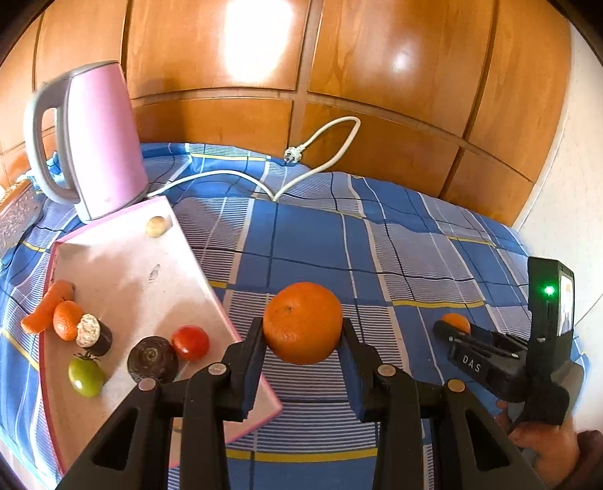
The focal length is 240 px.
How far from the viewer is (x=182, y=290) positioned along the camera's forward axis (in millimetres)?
207

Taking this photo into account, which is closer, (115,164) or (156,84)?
(115,164)

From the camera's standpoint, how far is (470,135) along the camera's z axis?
40.9 cm

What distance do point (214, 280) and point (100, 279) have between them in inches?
5.57

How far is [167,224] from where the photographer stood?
26.6 centimetres

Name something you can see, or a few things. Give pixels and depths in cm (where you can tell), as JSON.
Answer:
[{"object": "small tangerine", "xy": [66, 319]}, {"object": "wooden panelling", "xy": [380, 69], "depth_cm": 34.1}, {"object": "green tomato", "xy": [85, 377]}, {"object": "fruit", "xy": [456, 323], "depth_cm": 20.4}, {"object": "red tomato", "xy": [190, 342], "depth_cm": 15.0}, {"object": "pink electric kettle", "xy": [101, 143]}]

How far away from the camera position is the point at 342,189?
41.4 centimetres

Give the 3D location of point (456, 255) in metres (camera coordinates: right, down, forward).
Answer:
(0.259, 0.014, 0.338)

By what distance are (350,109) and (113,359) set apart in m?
0.515

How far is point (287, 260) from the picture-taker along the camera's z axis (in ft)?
0.890

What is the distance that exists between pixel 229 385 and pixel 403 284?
0.255 m

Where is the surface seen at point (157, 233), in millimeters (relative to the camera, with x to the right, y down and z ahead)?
(-175, -17, 252)

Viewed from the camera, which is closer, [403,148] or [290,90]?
[290,90]

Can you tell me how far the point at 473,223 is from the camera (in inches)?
17.66

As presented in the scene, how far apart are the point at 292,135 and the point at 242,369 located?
0.448 m

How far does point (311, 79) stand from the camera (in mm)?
361

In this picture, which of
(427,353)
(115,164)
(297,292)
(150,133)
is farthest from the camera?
(150,133)

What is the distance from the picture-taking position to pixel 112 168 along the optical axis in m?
0.241
